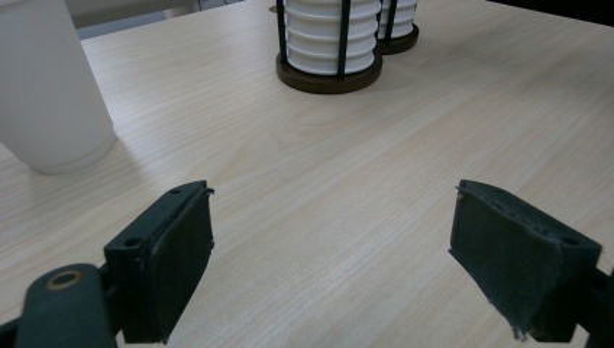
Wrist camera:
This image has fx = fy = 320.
1. Quick one: depth of the point at (x=239, y=163)?
The camera is 21.6 centimetres from the point at (x=239, y=163).
2. Quick one: depth of the cup seen at (x=47, y=87)?
17.6 centimetres from the camera.
3. Tell me the distance from the viewpoint to the point at (x=183, y=118).
The point at (x=183, y=118) sits about 25.9 centimetres away.
4. What's the z-distance of the point at (x=313, y=76) from the camera?
The depth is 28.1 centimetres.
5. The point at (x=222, y=83) or the point at (x=475, y=247), farther from camera?
I think the point at (x=222, y=83).
